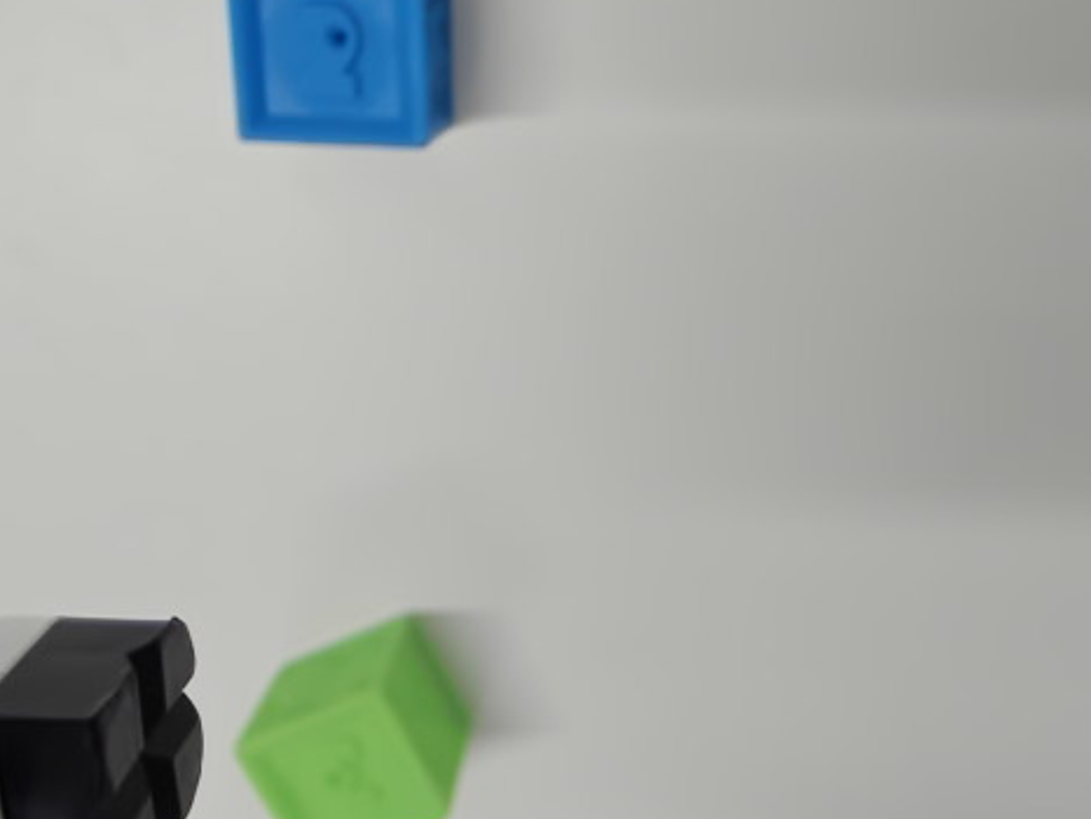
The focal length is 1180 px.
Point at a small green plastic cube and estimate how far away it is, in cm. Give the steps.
Pixel: (359, 740)
Endpoints: (259, 795), (460, 694)
Span in the image = √((460 − 259)² + (795 − 694)²) = 225 px
Real span ≈ 7.8 cm
Distance = focal length × real span ÷ span in the image = 1180 × 7.8 ÷ 225 = 40.9 cm
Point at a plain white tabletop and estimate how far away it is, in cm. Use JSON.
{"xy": [907, 366], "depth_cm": 42.2}
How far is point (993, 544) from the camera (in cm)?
44.2
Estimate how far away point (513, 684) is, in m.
0.454
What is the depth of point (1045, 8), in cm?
39.0
